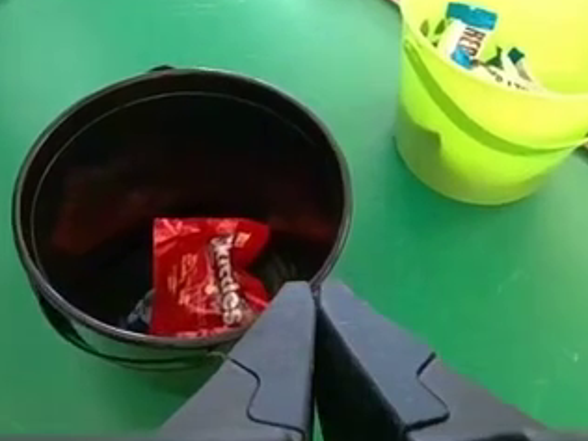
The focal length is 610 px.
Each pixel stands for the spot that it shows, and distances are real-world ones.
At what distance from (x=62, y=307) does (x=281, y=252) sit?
0.515 ft

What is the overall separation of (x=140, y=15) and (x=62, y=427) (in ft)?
1.112

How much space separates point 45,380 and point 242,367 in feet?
0.960

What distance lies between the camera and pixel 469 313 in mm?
363

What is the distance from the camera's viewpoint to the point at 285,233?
345 mm

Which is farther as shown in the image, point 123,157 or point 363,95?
point 363,95

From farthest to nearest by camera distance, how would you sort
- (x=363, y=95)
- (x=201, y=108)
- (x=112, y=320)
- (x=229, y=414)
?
(x=363, y=95) → (x=112, y=320) → (x=201, y=108) → (x=229, y=414)

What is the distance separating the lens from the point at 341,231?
0.247 metres

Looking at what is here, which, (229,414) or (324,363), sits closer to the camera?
(229,414)

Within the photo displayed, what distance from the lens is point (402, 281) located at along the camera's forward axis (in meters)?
0.371

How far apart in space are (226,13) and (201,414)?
487 millimetres

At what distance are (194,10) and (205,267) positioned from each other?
0.887 ft

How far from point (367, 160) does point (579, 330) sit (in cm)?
16.8

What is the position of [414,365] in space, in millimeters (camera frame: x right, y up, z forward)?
(14, -17, 72)

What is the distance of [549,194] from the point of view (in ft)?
1.363

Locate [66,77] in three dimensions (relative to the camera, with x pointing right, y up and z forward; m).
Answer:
(-0.177, 0.111, 0.453)

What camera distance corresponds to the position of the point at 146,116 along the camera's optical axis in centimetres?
30.2

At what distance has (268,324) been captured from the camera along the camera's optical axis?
8.3 centimetres

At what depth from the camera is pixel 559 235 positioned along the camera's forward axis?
1.303ft

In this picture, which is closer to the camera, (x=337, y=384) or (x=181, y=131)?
(x=337, y=384)

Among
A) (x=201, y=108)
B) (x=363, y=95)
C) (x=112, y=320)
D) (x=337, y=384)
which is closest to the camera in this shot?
(x=337, y=384)

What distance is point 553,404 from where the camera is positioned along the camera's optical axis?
33.4 centimetres

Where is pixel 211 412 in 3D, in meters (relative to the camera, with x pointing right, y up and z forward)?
(-0.008, -0.019, 0.061)
